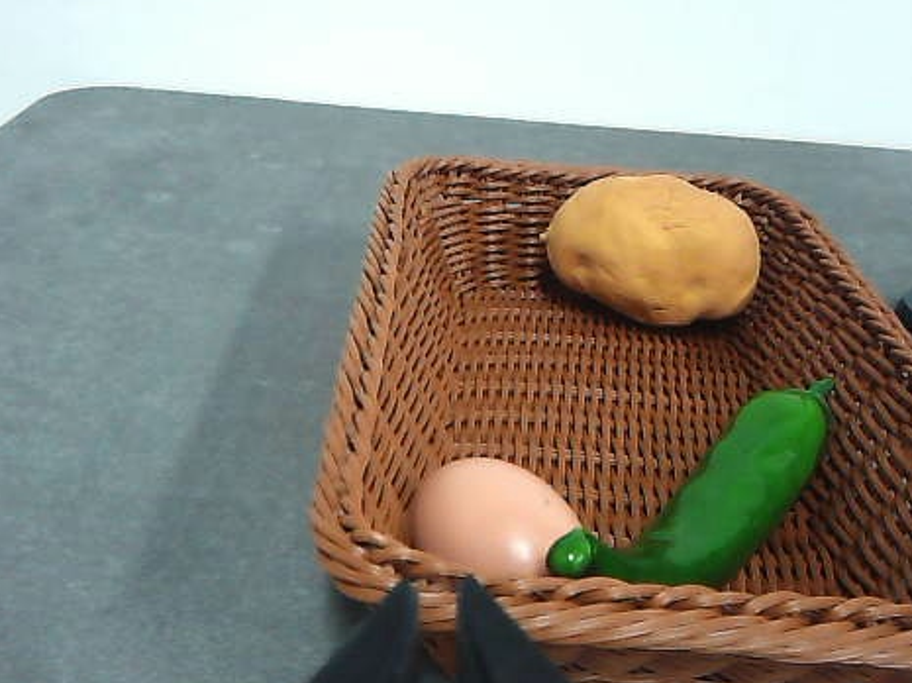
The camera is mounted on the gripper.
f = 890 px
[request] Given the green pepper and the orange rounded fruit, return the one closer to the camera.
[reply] The green pepper
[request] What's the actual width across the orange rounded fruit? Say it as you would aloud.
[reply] Sixty-four millimetres
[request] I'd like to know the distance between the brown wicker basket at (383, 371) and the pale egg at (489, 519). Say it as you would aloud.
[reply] Sixty millimetres
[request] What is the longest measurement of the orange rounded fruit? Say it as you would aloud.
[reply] Ninety-three millimetres
